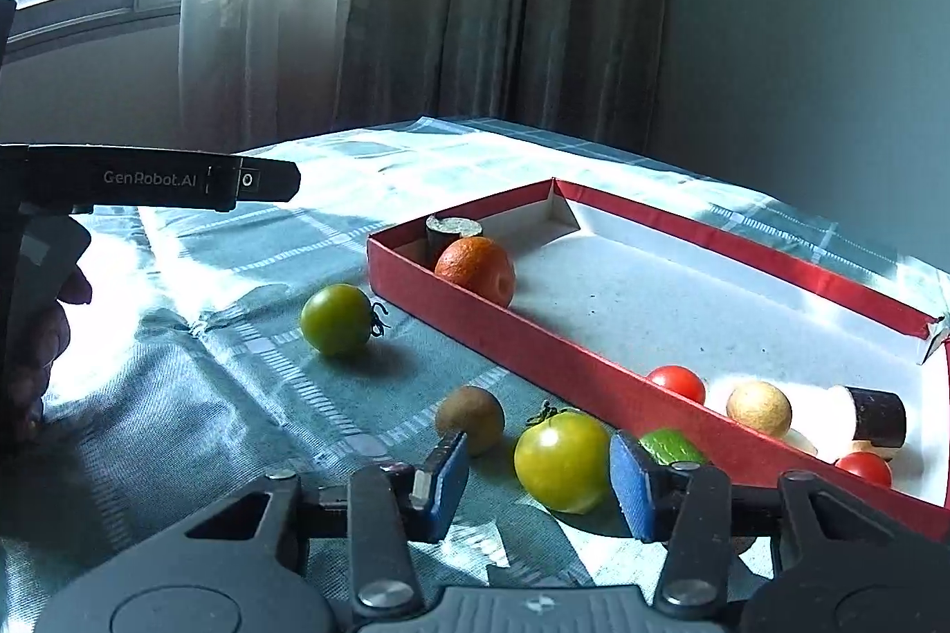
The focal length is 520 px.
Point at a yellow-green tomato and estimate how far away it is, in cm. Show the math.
Pixel: (562, 457)
Edge pixels: (561, 412), (561, 512)
Apparent size = 512 - 412 = 100 px
Real size ≈ 3.4 cm
Distance from the camera = focal length × real size / apparent size = 520 × 3.4 / 100 = 17.7 cm
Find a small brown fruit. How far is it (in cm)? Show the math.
Pixel: (473, 411)
Edge pixels: (444, 399), (501, 438)
Apparent size = √((501 - 444)² + (438 - 399)²) = 69 px
Real size ≈ 2.6 cm
Distance from the camera = focal length × real size / apparent size = 520 × 2.6 / 69 = 19.6 cm
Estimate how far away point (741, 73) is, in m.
1.102
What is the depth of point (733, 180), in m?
1.207
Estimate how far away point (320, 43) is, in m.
0.840
